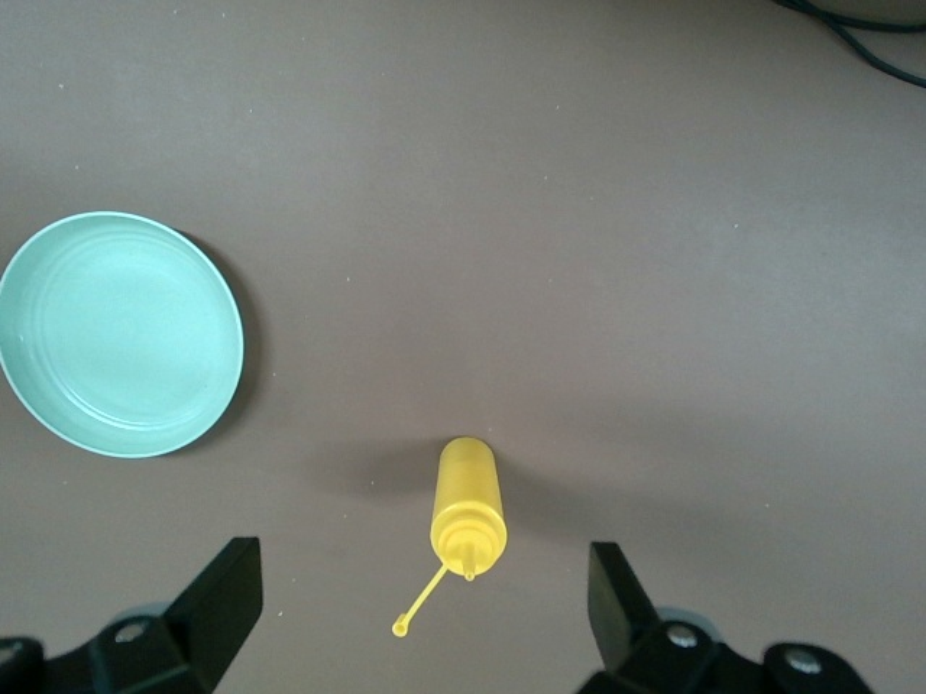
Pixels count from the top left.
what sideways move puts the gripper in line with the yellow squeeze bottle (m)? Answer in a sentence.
The side-to-side move that centers the gripper on the yellow squeeze bottle is 0.013 meters right.
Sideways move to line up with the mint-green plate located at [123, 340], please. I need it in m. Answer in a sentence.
To line the gripper up with the mint-green plate, it needs to move 0.273 meters left.
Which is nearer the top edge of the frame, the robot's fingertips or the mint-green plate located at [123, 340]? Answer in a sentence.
The mint-green plate located at [123, 340] is closer to the top edge than the robot's fingertips.
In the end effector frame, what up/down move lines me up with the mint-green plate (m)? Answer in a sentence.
For the arm to point straight at the mint-green plate, its up/down shift in the gripper's own frame is 0.032 meters up.
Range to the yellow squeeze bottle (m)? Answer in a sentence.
Measured from the camera, the yellow squeeze bottle is 0.343 meters away.
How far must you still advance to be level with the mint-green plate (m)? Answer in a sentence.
Along the gripper's pointing direction, the mint-green plate lies ahead of the fingertips by 0.310 meters.
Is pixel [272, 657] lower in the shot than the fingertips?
Yes.
